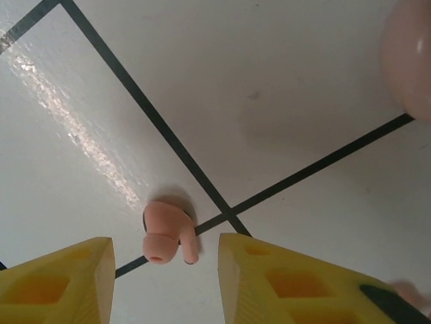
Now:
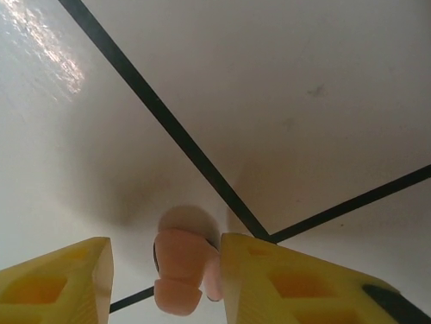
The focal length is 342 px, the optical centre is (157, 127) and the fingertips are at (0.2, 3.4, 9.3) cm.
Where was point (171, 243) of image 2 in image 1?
[157, 212]
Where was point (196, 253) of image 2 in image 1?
[176, 221]
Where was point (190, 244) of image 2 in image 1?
[171, 214]
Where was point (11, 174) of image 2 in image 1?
[39, 159]
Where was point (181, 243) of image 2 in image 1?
[164, 213]
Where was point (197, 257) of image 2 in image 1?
[176, 223]
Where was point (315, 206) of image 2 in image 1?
[263, 184]
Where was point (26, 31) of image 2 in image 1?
[60, 54]
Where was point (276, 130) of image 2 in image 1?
[230, 124]
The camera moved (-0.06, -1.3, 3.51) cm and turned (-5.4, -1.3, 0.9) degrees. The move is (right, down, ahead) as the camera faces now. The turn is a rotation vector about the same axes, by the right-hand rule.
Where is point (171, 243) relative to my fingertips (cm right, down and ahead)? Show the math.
Match in image 1: (157, 212)
Lens distortion: small
With the camera's turn undone = (157, 212) rotated by (5.4, 1.3, -0.9) degrees = (166, 178)
Parallax in y = 178 - 243 = -65 px
Pixels from centre = 178 - 127 = 51 px
Depth = (focal length * move down - pixels from centre * move ahead) / parallax = (342 * (-1.3) - 51 * 3.51) / (-65) = (-444.6 - 179.01) / (-65) = -623.61 / (-65) = 9.6 cm
Right of the camera = (x - centre x) * depth / focal length = (171 - 157) * 9.6 / 342 = 0.4 cm
Down from the camera = (y - centre y) * depth / focal length = (243 - 127) * 9.6 / 342 = 3.3 cm
Offset = (right, down, depth) - fingertips = (0.4, 3.3, 9.6) - (0.2, 3.4, 9.3) = (0.2, -0.1, 0.3) cm
Between the fingers? yes
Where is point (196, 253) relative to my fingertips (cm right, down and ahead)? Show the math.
Match in image 1: (176, 221)
Lens distortion: small
With the camera's turn undone = (176, 221) rotated by (5.4, 1.3, -0.9) degrees = (185, 187)
Parallax in y = 187 - 253 = -66 px
Pixels from centre = 187 - 127 = 60 px
Depth = (focal length * move down - pixels from centre * move ahead) / parallax = (342 * (-1.3) - 60 * 3.51) / (-66) = (-444.6 - 210.6) / (-66) = -655.2 / (-66) = 9.9 cm
Right of the camera = (x - centre x) * depth / focal length = (196 - 157) * 9.9 / 342 = 1.1 cm
Down from the camera = (y - centre y) * depth / focal length = (253 - 127) * 9.9 / 342 = 3.6 cm
Offset = (right, down, depth) - fingertips = (1.1, 3.6, 9.9) - (0.2, 3.4, 9.3) = (0.9, 0.2, 0.6) cm
Between the fingers? yes
